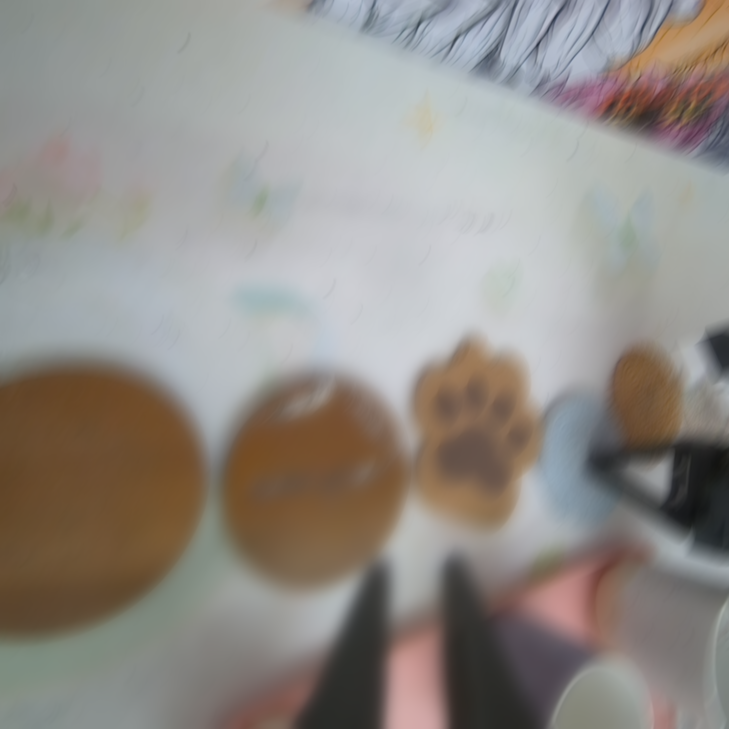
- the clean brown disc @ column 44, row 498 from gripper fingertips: 19 cm.
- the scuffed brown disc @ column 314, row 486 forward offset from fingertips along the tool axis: 12 cm.
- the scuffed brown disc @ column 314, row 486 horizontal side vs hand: Left.
